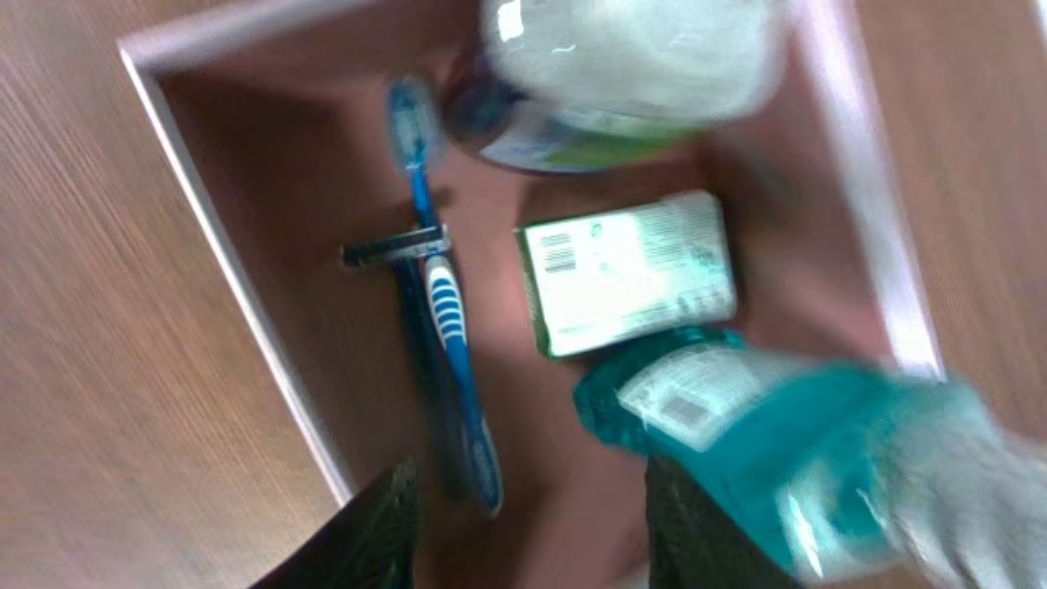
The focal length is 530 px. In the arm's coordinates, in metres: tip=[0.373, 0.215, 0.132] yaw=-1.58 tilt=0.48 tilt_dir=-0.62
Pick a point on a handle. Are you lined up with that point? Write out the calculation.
Handle: pixel (442, 283)
Where the gripper would land: (426, 361)
Error right in the picture ≈ 0.006 m
Error up in the picture ≈ 0.034 m
Picture right, in the arm's axes = (cos(yaw), sin(yaw)) = (cos(-1.58), sin(-1.58)) = (-0.009, -1.000)
Picture up, in the arm's axes = (-sin(yaw), cos(yaw)) = (1.000, -0.009)
Move = error right · picture right + error up · picture up = 0.006 · (-0.009, -1.000) + 0.034 · (1.000, -0.009) = (0.034, -0.006) m
New position = tip + move = (0.373, 0.215) + (0.034, -0.006) = (0.407, 0.209) m
Length of the move = √(0.034² + (-0.006)²) = 0.035 m
Lined up (within 0.02 m)? 0.035 ≥ 0.02, so no
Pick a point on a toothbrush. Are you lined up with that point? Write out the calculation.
Toothbrush: pixel (413, 120)
Where the gripper would land: (426, 361)
Error right in the picture ≈ -0.006 m
Error up in the picture ≈ 0.101 m
Picture right, in the arm's axes = (cos(yaw), sin(yaw)) = (cos(-1.58), sin(-1.58)) = (-0.009, -1.000)
Picture up, in the arm's axes = (-sin(yaw), cos(yaw)) = (1.000, -0.009)
Move = error right · picture right + error up · picture up = -0.006 · (-0.009, -1.000) + 0.101 · (1.000, -0.009) = (0.101, 0.005) m
New position = tip + move = (0.373, 0.215) + (0.101, 0.005) = (0.474, 0.220) m
Length of the move = √(0.101² + 0.005²) = 0.101 m
Lined up (within 0.02 m)? 0.101 ≥ 0.02, so no
